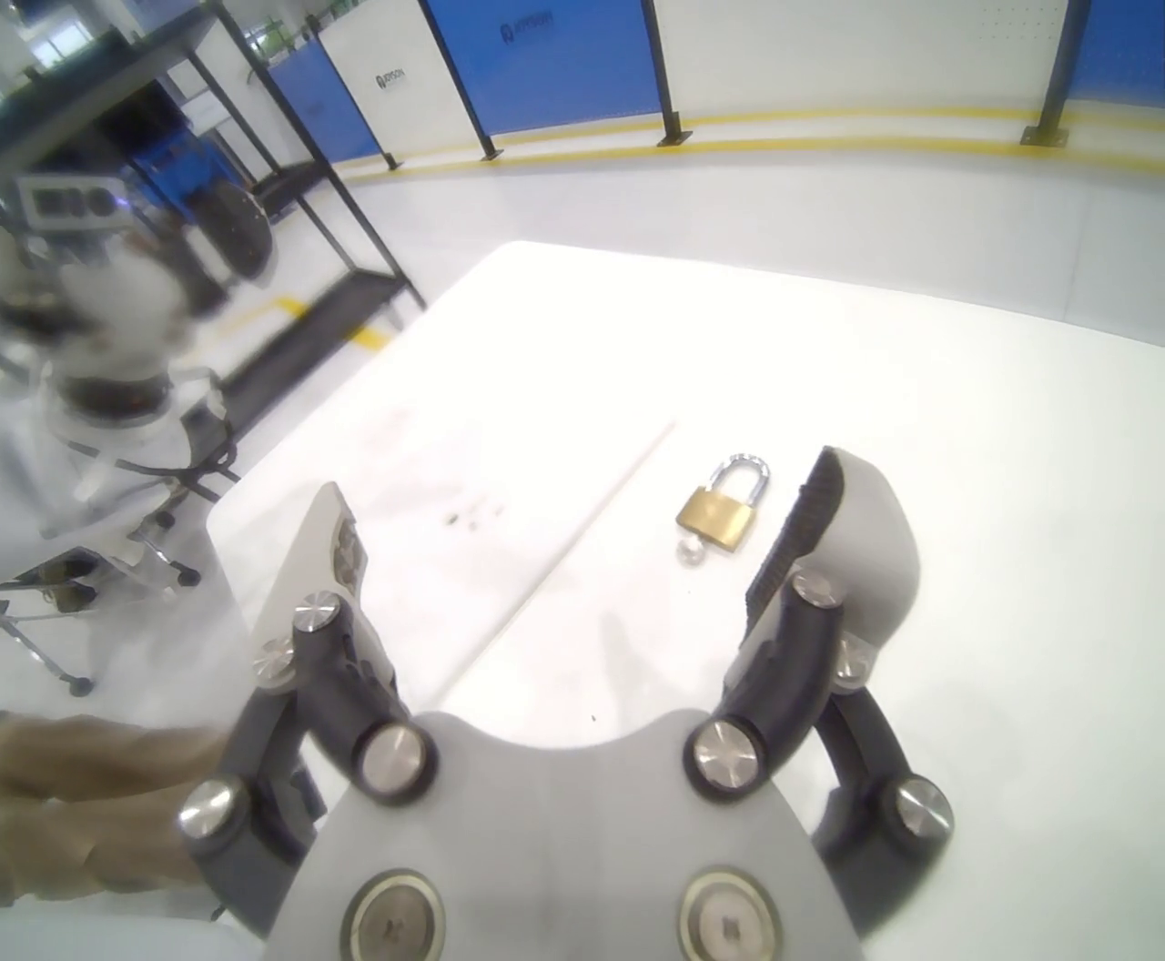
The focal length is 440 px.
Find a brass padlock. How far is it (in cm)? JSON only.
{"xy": [717, 519], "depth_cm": 30.9}
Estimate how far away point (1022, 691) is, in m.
0.204
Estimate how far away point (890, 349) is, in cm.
34.3
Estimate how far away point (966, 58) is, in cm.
125.1
